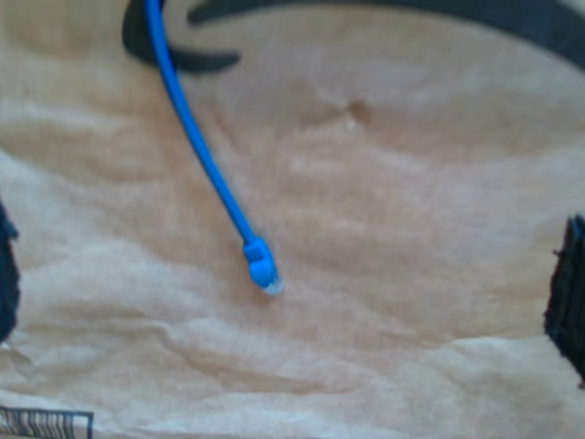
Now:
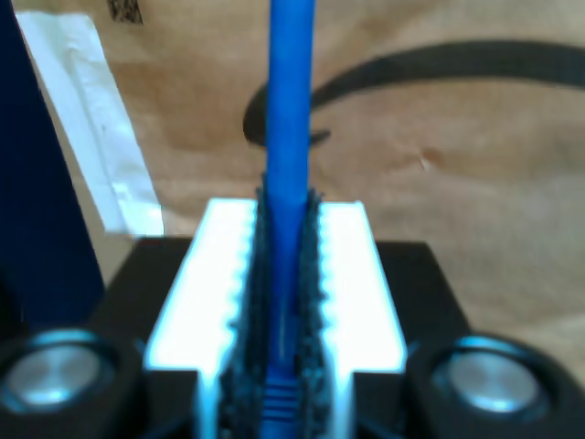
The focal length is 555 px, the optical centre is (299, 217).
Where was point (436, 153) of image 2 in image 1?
[366, 107]
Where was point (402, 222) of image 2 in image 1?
[312, 197]
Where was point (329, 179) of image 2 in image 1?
[227, 128]
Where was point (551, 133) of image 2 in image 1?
[500, 97]
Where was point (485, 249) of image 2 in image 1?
[403, 239]
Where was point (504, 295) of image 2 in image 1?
[414, 299]
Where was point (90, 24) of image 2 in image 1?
out of view
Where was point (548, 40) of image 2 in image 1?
out of view
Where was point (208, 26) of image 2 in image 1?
out of view
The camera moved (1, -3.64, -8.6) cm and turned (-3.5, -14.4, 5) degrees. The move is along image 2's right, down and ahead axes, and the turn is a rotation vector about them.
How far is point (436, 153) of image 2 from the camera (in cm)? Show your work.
Match in image 1: (366, 107)
Lens distortion: small
Corrected for the turn = (366, 107) rotated by (3.5, 14.4, -5) degrees = (505, 51)
Disparity in y = 51 - 153 = -102 px
Pixels from centre = 51 - 217 = -166 px
Depth = (focal length * move down - pixels from centre * move ahead) / disparity = (555 * (-3.64) - (-166) * (-8.6)) / (-102) = (-2020.2 - 1427.6) / (-102) = -3447.8 / (-102) = 33.8 cm
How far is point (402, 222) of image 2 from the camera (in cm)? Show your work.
Match in image 1: (312, 197)
Lens distortion: small
Corrected for the turn = (312, 197) rotated by (3.5, 14.4, -5) degrees = (452, 154)
Disparity in y = 154 - 222 = -68 px
Pixels from centre = 154 - 217 = -63 px
Depth = (focal length * move down - pixels from centre * move ahead) / disparity = (555 * (-3.64) - (-63) * (-8.6)) / (-68) = (-2020.2 - 541.8) / (-68) = -2562 / (-68) = 37.7 cm
